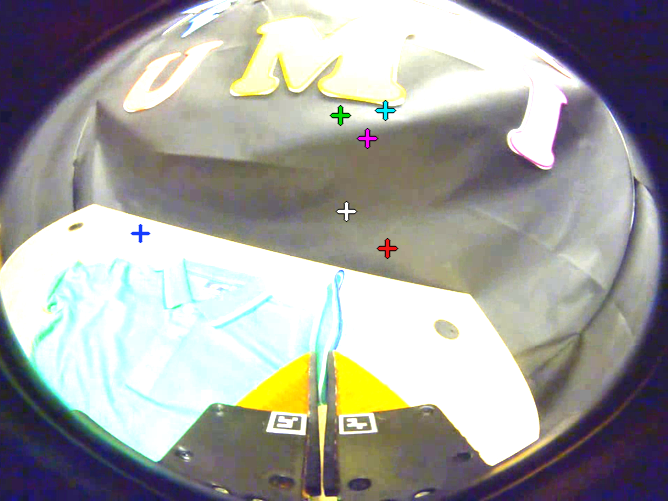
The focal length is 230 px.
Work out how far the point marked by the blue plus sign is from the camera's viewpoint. 13.8 inches
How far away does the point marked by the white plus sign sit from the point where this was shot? 15.4 inches
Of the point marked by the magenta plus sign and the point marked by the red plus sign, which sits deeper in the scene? The point marked by the red plus sign
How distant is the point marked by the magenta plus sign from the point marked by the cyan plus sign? 2.5 inches
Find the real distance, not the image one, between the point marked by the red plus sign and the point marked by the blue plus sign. 21.0 inches
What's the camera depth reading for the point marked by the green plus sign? 11.8 inches
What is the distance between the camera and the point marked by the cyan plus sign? 11.2 inches
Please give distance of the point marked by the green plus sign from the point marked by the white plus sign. 7.6 inches
